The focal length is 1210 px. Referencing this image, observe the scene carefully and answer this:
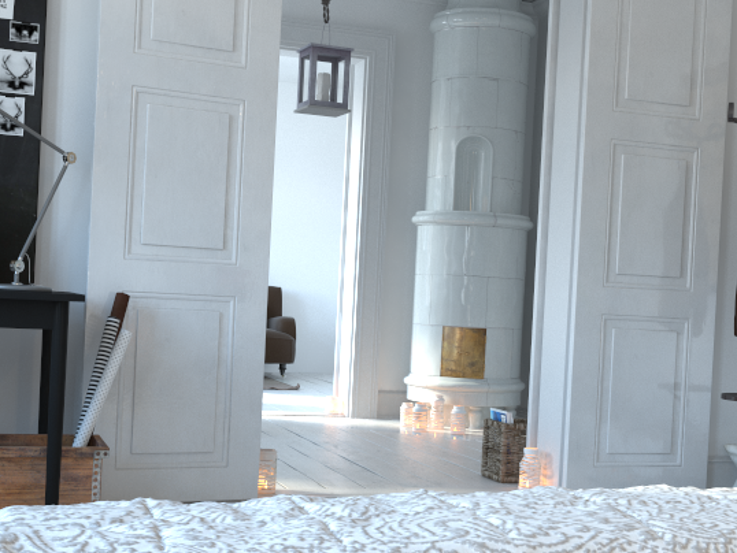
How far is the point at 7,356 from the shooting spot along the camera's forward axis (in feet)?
14.1

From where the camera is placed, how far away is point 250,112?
4.48 meters

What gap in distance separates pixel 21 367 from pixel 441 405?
3496 mm

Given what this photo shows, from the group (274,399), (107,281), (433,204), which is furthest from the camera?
(274,399)

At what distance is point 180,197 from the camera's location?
4.36 metres

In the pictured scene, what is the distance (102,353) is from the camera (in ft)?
13.4

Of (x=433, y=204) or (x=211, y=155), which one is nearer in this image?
(x=211, y=155)

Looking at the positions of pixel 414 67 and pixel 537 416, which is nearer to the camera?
pixel 537 416

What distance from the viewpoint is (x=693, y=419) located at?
507 centimetres

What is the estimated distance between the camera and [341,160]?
12.0 metres

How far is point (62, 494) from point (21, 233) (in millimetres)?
992

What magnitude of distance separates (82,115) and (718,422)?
292 cm

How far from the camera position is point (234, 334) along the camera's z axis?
446 cm

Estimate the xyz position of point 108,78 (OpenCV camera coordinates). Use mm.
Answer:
(-893, -681, 4249)

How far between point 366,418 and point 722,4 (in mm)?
3745

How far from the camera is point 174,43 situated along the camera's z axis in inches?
172

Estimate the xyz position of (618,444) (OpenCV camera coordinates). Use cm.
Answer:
(103, 69, 496)

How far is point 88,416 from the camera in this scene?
3966mm

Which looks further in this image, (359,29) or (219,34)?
(359,29)

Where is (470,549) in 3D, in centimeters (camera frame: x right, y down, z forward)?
(8, 23, 100)

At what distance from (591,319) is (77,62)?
7.28ft

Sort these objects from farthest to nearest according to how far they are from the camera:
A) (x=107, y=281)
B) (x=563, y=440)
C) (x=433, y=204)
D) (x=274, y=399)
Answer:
1. (x=274, y=399)
2. (x=433, y=204)
3. (x=563, y=440)
4. (x=107, y=281)

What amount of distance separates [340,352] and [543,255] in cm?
307
